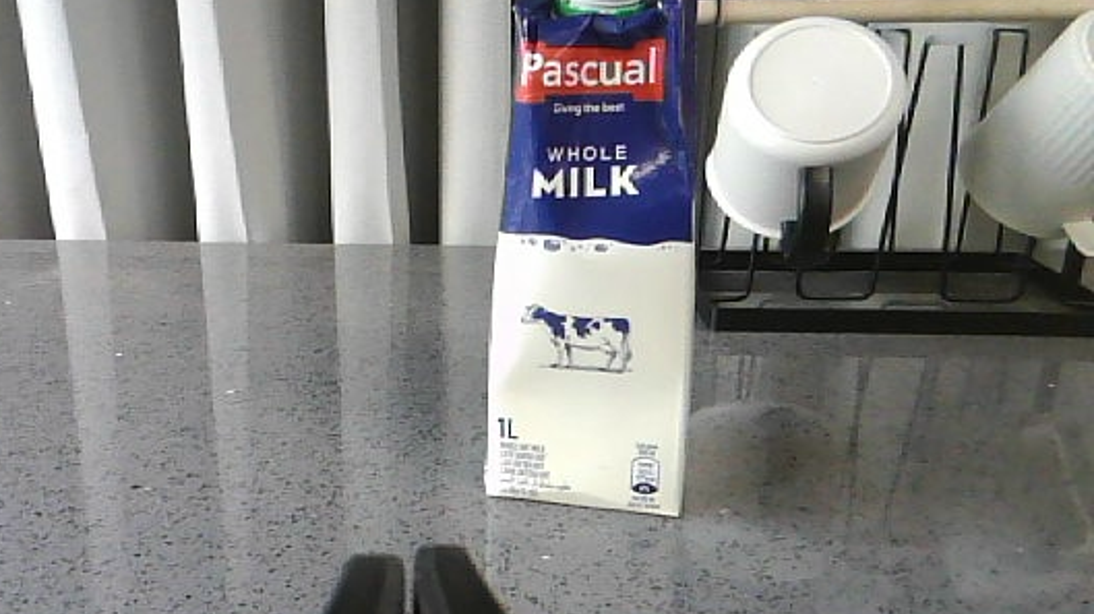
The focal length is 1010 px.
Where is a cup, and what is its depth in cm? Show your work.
Location: (815, 94)
Endpoints: (759, 231), (845, 21)
Apparent span = √((845 − 759)² + (231 − 21)²) = 227 px
Actual span ≈ 11.7 cm
Depth = focal length × actual span / apparent span = 1010 × 11.7 / 227 = 52.1 cm
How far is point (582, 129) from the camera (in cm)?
34.3
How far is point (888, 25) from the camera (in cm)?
58.7
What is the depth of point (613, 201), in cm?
34.7
